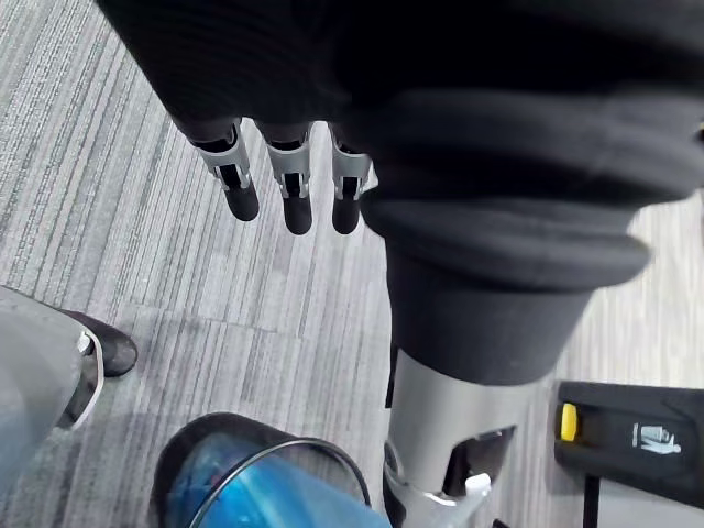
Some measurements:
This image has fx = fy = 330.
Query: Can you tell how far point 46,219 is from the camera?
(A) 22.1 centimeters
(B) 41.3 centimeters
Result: (B) 41.3 centimeters
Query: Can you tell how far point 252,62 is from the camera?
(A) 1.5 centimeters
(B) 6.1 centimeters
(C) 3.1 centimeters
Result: (B) 6.1 centimeters
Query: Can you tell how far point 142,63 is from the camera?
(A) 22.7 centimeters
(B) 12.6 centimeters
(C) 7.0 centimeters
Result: (C) 7.0 centimeters
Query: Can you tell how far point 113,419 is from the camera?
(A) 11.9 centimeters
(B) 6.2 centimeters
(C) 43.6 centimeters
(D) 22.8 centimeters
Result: (C) 43.6 centimeters
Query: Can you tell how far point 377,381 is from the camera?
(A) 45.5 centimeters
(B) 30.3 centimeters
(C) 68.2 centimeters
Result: (C) 68.2 centimeters
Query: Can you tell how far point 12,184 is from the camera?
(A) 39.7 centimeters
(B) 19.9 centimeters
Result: (A) 39.7 centimeters
